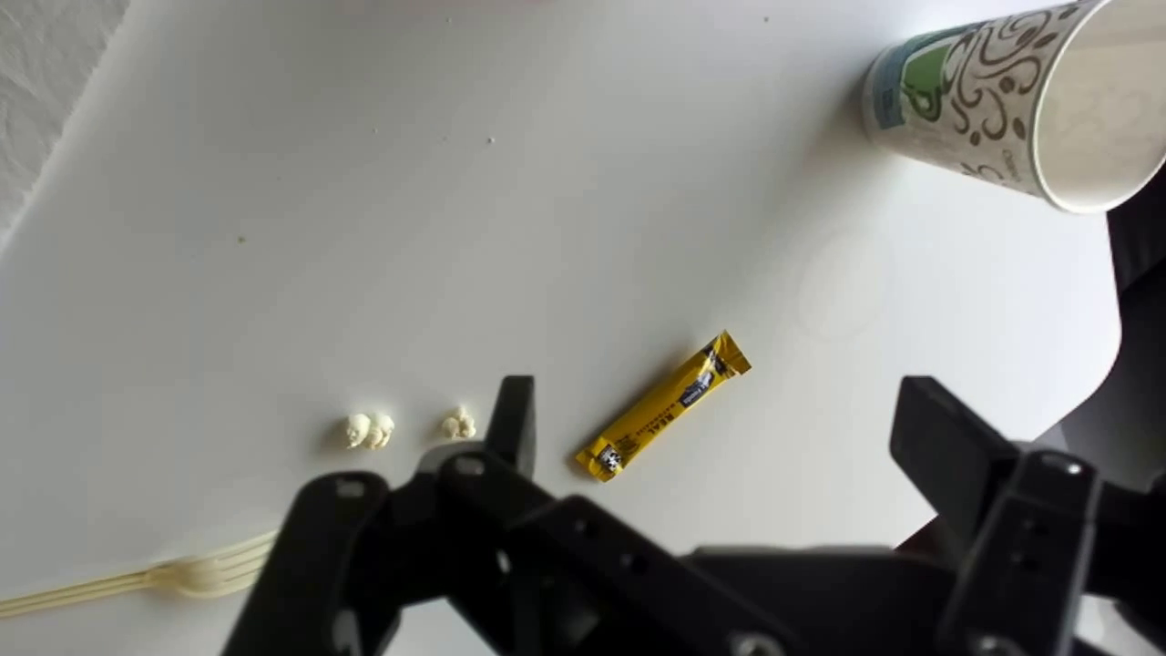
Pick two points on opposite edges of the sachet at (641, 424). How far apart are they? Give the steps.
Real span ≈ 11.0 cm
Opposite edges: (584, 471), (739, 347)
Span in the image = √((739 - 584)² + (471 - 347)²) = 198 px
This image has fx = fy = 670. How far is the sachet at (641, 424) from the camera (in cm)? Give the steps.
Distance from the camera = focal length · real span / span in the image = 670 · 11.0 / 198 = 37.2 cm
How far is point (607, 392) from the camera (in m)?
0.37
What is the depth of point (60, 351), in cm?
27.1
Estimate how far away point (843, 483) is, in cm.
45.8
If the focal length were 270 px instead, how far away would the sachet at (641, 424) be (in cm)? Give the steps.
Distance from the camera = focal length · real span / span in the image = 270 · 11.0 / 198 = 15.0 cm
